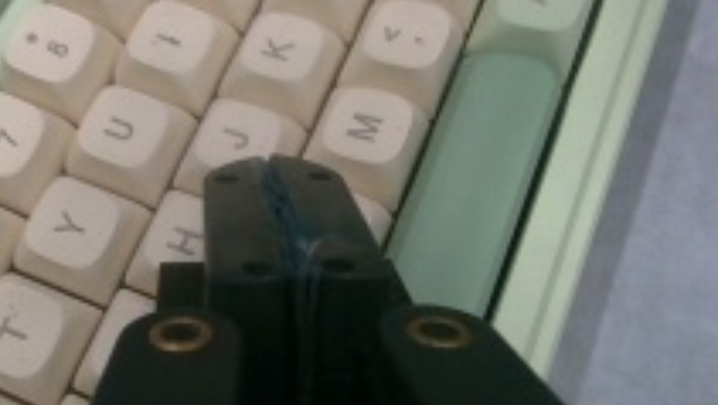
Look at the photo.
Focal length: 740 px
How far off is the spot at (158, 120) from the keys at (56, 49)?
23 millimeters.
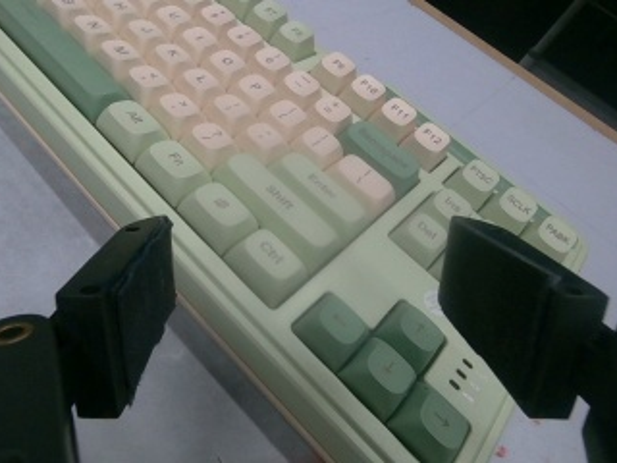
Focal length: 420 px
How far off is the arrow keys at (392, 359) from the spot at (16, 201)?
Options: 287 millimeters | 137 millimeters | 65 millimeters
137 millimeters
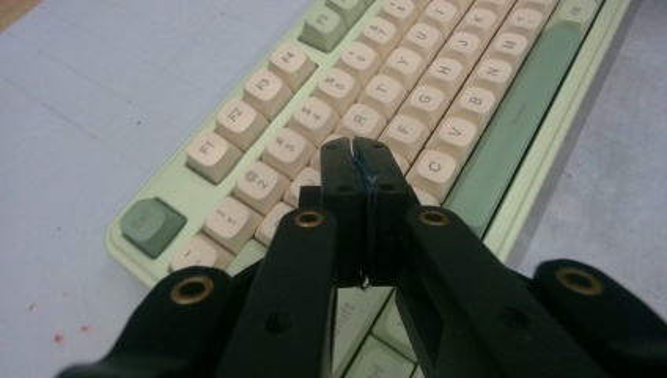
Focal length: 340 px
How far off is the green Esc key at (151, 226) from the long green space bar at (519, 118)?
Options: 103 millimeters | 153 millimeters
153 millimeters
